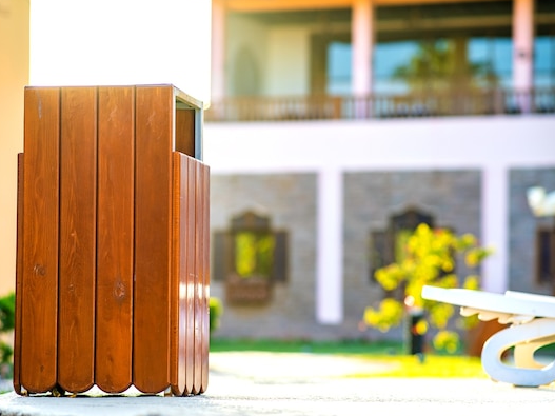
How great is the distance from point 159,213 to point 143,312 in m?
0.41

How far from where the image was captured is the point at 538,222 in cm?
2244

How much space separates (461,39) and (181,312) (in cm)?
2012

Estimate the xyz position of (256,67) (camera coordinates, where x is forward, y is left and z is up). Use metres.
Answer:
(26.13, 0.42, 2.77)

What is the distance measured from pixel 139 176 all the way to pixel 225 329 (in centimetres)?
1843

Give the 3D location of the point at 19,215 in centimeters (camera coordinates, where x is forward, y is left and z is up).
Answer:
(548, 107, -3)

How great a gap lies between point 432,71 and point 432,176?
8.70 feet

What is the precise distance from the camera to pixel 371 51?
78.5ft

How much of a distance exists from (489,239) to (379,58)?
459 cm

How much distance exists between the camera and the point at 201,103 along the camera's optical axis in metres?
6.11

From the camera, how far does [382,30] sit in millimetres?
25236

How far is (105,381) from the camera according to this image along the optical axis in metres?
5.31

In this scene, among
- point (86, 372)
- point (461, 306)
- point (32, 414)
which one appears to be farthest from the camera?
point (461, 306)

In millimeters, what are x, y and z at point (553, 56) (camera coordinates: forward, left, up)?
(24474, -5095, 2801)

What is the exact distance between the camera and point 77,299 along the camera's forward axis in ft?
17.6

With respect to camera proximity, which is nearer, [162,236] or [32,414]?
[32,414]

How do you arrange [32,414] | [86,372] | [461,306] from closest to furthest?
1. [32,414]
2. [86,372]
3. [461,306]

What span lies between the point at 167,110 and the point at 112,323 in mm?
905

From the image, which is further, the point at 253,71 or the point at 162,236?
the point at 253,71

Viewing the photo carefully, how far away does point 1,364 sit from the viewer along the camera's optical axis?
1085cm

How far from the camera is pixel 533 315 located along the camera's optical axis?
7.20 m

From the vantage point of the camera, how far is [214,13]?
81.1ft

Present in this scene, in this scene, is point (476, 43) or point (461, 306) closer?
point (461, 306)
